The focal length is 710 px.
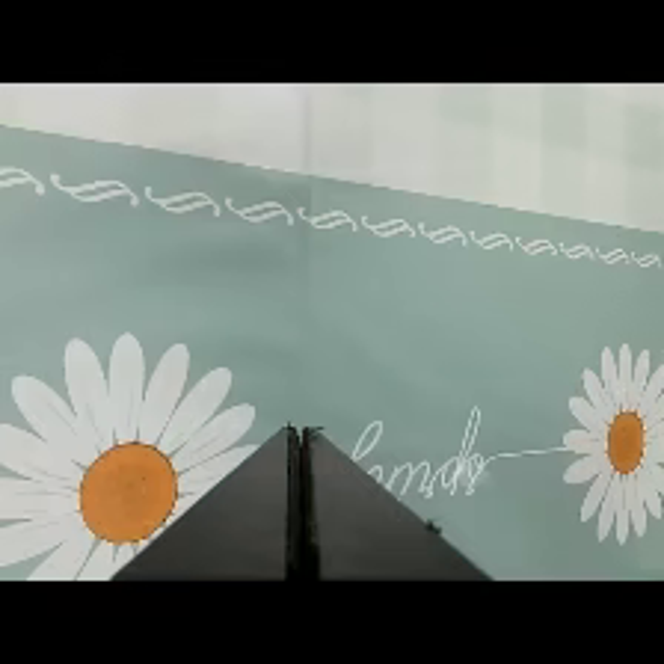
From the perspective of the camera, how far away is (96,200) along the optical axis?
0.263 metres

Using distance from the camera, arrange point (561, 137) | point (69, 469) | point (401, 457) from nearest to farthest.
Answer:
point (69, 469), point (401, 457), point (561, 137)

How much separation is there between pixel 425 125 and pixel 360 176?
49 millimetres

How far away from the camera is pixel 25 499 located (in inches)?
9.77

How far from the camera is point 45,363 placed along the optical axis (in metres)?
0.252

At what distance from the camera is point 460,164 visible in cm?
36.3

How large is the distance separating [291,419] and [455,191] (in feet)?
0.482

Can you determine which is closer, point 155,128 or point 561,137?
point 155,128

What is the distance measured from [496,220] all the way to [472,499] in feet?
0.482

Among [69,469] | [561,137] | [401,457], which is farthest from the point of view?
[561,137]

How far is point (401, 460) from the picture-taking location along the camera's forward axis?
1.121ft

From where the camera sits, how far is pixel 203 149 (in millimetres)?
286

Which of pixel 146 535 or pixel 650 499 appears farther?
pixel 650 499

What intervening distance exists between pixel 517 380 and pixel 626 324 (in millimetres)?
104

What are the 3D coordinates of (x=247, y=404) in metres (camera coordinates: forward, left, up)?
(0.297, 0.026, -0.025)

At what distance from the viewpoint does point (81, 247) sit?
26.0 cm

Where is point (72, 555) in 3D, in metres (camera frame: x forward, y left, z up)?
(0.257, 0.086, -0.077)

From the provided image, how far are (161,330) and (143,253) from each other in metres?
0.030

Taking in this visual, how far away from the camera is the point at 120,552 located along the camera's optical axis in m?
0.266

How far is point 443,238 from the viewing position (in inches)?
14.05

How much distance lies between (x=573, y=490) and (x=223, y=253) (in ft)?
0.832

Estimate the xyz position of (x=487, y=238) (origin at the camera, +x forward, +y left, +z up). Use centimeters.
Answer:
(37.4, -9.4, 5.5)

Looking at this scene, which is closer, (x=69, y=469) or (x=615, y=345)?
(x=69, y=469)
